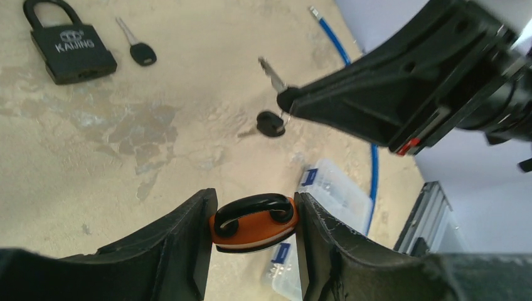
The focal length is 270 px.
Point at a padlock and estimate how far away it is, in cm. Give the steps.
Location: (78, 59)
Endpoints: (39, 51), (91, 26)
Apparent span = sqrt((91 - 39)^2 + (51 - 26)^2) = 58 px
Actual span: about 5.4 cm
Distance = focal length * actual span / apparent span = 270 * 5.4 / 58 = 25.1 cm
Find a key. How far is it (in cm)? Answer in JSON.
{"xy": [143, 53], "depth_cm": 31.7}
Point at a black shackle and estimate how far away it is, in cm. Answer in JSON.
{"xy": [73, 17], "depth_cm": 27.3}
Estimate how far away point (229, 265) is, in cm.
33.2
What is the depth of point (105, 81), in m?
0.291
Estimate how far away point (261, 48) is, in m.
0.446
